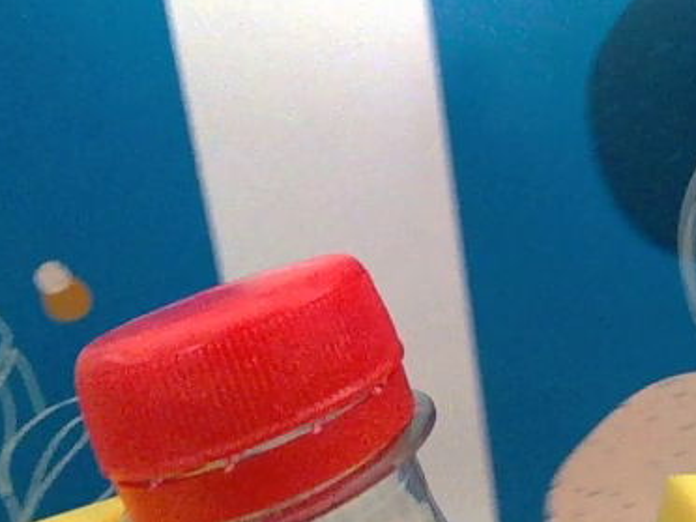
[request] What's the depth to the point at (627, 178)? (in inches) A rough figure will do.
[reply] 14 inches
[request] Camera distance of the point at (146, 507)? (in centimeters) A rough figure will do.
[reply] 8 centimeters
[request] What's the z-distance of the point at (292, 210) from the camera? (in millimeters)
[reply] 375 millimeters
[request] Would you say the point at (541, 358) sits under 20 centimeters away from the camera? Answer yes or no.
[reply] No
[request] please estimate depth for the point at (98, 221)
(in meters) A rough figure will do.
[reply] 0.39 meters
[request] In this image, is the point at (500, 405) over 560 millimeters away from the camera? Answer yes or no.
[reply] No
